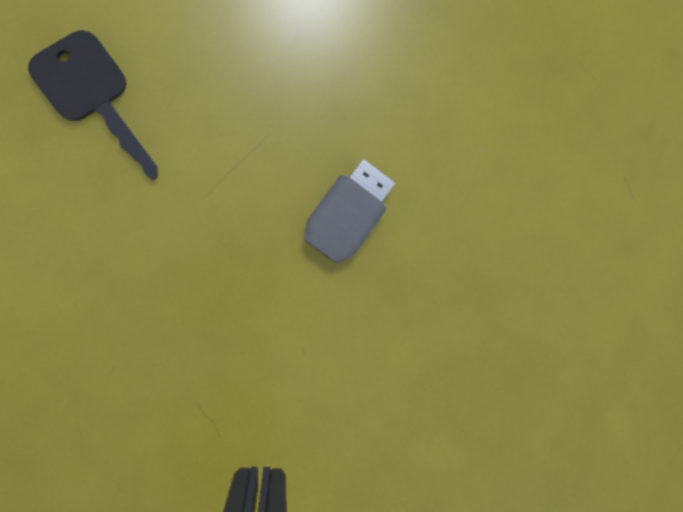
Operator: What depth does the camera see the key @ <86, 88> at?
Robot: 178 millimetres.
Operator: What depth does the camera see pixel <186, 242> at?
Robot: 184 millimetres.
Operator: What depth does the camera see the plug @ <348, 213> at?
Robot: 186 millimetres.
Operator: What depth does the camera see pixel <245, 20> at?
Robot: 192 millimetres.
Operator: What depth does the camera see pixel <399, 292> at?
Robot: 196 millimetres.
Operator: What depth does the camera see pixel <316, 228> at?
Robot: 184 millimetres.
